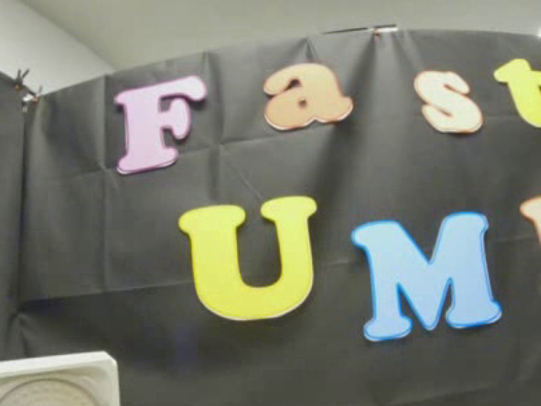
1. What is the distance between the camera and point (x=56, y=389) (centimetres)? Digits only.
50.5
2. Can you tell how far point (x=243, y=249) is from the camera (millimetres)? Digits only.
1082
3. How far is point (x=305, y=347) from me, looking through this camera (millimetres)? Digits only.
973
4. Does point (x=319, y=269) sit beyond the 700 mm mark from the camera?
yes
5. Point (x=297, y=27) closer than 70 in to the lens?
no
